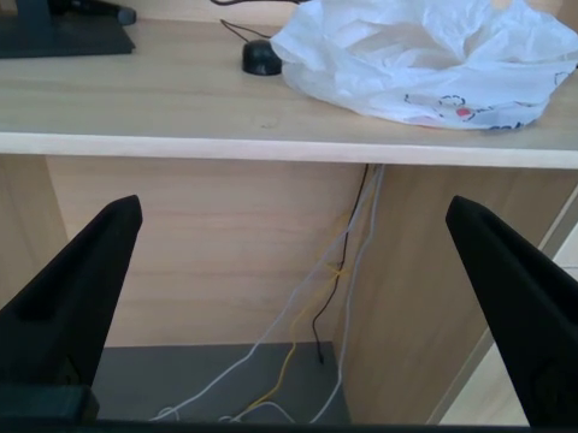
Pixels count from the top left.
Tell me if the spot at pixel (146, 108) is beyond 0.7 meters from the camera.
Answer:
Nope
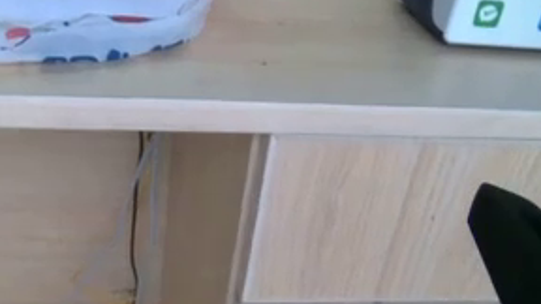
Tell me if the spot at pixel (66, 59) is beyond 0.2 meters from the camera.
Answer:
Yep
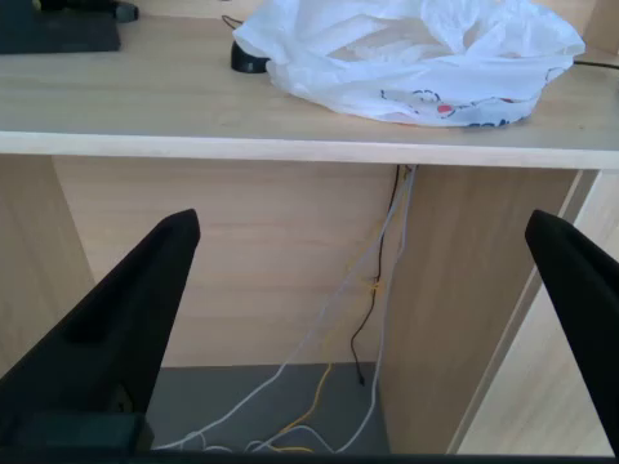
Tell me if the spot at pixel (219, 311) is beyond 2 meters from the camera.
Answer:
Nope
